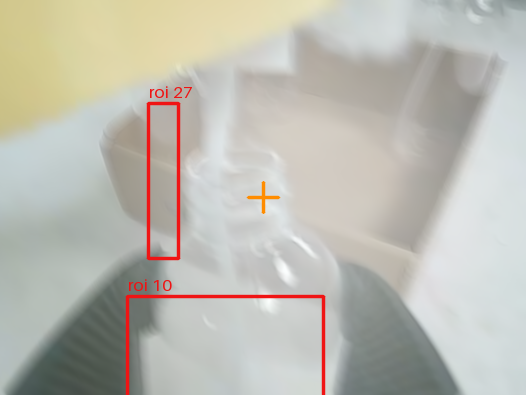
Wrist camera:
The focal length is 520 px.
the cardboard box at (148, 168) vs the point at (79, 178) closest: The cardboard box at (148, 168).
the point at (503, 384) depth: 22.3 centimeters.
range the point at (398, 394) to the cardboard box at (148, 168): 18.9 centimeters.
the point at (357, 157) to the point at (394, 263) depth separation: 13.6 centimeters.
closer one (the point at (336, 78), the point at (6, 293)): The point at (6, 293).
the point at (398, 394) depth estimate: 8.7 centimeters.
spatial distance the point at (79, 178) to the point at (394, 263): 21.5 centimeters.
